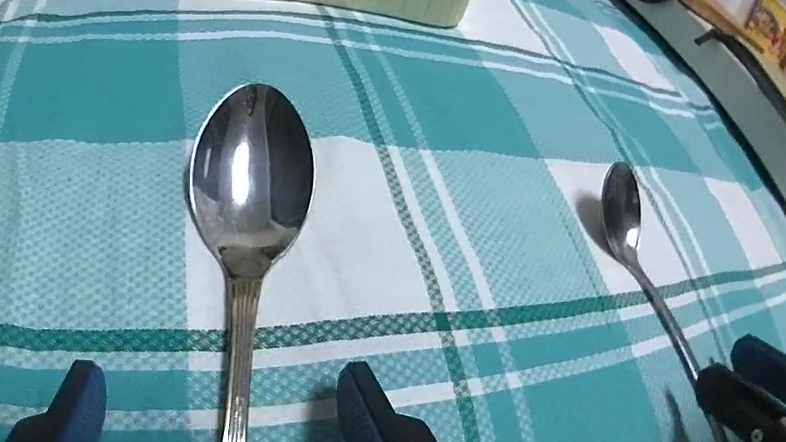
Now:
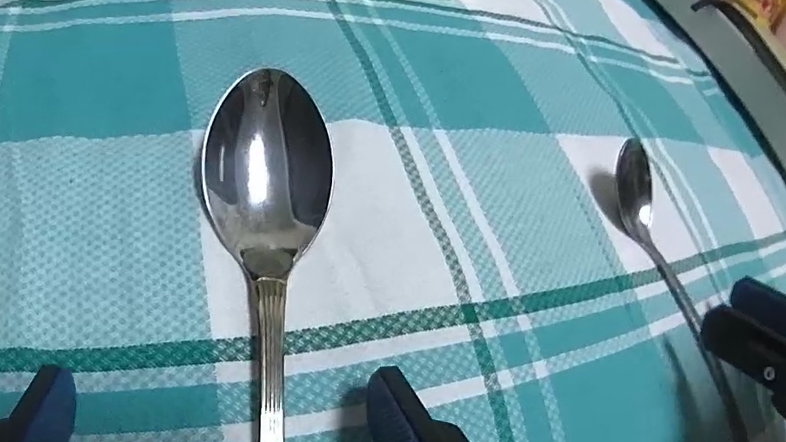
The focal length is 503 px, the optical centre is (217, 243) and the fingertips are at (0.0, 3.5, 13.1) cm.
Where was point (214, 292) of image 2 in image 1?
[193, 287]
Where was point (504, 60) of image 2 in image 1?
[498, 88]
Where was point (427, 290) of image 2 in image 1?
[400, 297]
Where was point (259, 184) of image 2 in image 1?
[241, 189]
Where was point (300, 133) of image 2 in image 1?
[283, 143]
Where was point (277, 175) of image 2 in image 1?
[259, 180]
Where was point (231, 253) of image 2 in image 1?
[211, 252]
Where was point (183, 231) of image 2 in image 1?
[169, 230]
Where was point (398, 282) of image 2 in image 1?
[372, 288]
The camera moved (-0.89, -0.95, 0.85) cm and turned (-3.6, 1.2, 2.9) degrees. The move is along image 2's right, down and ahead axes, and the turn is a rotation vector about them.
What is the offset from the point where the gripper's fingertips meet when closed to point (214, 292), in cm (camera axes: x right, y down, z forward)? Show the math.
In image 1: (193, 287)
Lens distortion: small
With the camera's turn undone = (193, 287) rotated by (3.6, -1.2, -2.9) degrees = (184, 257)
Disparity in y = 257 - 292 = -35 px
Pixels from centre = 257 - 243 = 14 px
Depth = (focal length * move down - pixels from centre * move ahead) / disparity = (503 * (-0.95) - 14 * 0.85) / (-35) = (-477.85 - 11.9) / (-35) = -489.75 / (-35) = 14.0 cm
Right of the camera = (x - centre x) * depth / focal length = (214 - 217) * 14.0 / 503 = -0.1 cm
Down from the camera = (y - centre y) * depth / focal length = (292 - 243) * 14.0 / 503 = 1.4 cm
From the fingertips = (right, down, depth) - fingertips = (-0.1, 1.4, 14.0) - (0.0, 3.5, 13.1) = (-0.1, -2.1, 0.9) cm
Would closing now pinch that exact spot? maybe
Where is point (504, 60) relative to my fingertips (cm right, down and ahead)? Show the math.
In image 1: (498, 88)
Lens distortion: too large to triangulate
Depth by eye: about 21.8 cm
Right of the camera: about 14.9 cm
Down from the camera: about -9.5 cm
From the fingertips = (right, down, depth) - fingertips = (14.9, -9.5, 21.8) - (0.0, 3.5, 13.1) = (14.9, -13.0, 8.7) cm
Would closing now pinch that exact spot? no
